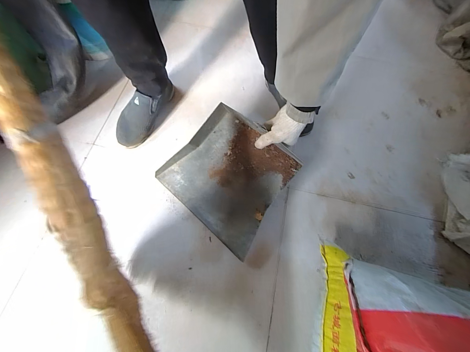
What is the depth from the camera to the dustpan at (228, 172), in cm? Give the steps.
Opposite edges: (156, 170), (246, 255)
Real span parallel to the image plane ≈ 32.1 cm
Span in pixels = √((246 − 156)² + (255 − 170)²) = 124 px
Focal length ≈ 220 px
Depth = focal length × real span / span in pixels = 220 × 32.1 / 124 = 57.0 cm
